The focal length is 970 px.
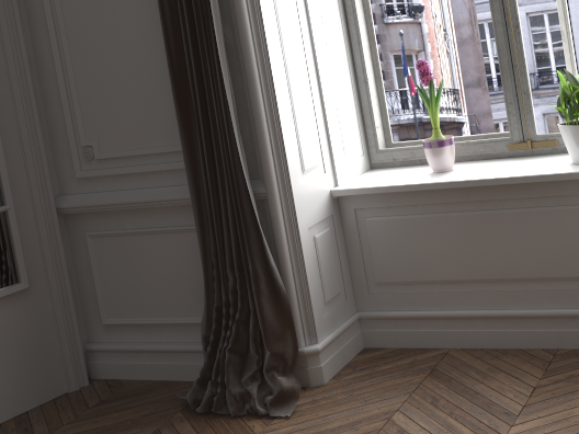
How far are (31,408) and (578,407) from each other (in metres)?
2.25

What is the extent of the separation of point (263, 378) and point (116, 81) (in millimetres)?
1340

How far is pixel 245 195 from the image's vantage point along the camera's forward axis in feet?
12.3

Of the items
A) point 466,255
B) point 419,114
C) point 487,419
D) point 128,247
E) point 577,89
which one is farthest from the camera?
point 419,114

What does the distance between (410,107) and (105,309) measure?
336 centimetres

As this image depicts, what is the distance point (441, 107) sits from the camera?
22.9ft

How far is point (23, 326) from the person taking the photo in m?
4.21

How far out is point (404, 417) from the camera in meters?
3.46

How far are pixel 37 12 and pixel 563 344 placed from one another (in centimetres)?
255

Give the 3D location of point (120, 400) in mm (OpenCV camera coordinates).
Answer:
(-679, 731, 4155)

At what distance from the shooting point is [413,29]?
688cm

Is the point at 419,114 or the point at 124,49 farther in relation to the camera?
the point at 419,114

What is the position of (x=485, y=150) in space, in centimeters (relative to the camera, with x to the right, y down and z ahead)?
(82, -27, 403)

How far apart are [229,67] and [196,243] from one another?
754 mm

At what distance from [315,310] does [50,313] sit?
1.18 metres

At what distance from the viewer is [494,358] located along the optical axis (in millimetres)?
3799

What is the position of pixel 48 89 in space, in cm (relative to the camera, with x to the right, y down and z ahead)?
(-104, -55, 424)

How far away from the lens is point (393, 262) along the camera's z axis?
13.2ft

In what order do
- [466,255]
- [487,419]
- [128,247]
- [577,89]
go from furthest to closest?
[128,247] → [466,255] → [577,89] → [487,419]

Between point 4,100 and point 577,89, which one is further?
point 4,100

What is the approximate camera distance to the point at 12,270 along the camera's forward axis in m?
4.16

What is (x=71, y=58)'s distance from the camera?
4.13 m

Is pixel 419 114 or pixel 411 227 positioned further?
pixel 419 114
